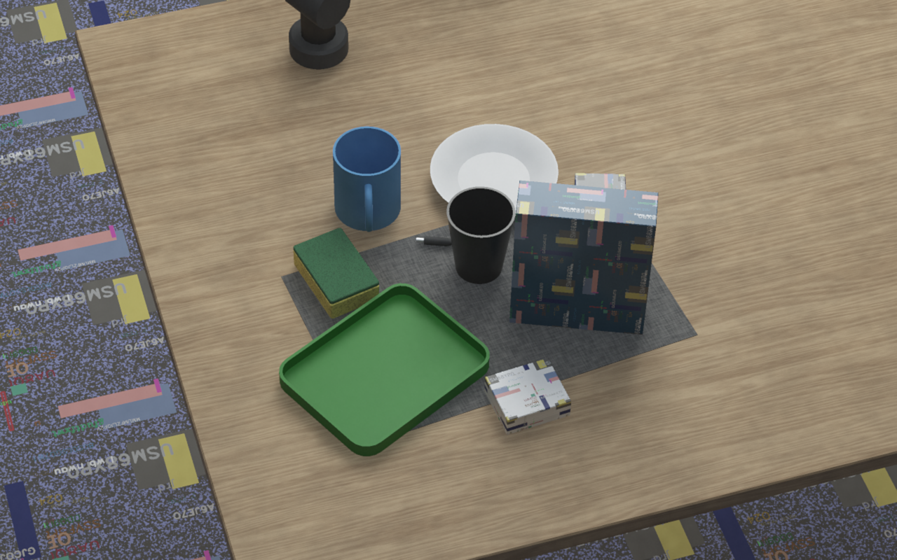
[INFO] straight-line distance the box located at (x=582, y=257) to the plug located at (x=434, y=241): 0.26 metres.
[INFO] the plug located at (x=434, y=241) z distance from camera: 3.04 metres.
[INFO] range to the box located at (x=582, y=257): 2.86 metres.
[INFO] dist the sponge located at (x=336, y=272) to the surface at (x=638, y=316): 0.38 metres.
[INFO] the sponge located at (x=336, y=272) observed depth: 2.97 metres.
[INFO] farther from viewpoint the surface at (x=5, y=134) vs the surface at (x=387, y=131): The surface at (x=5, y=134).
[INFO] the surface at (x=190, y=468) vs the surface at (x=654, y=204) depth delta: 0.94 metres.
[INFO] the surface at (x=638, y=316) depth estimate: 2.93 metres.
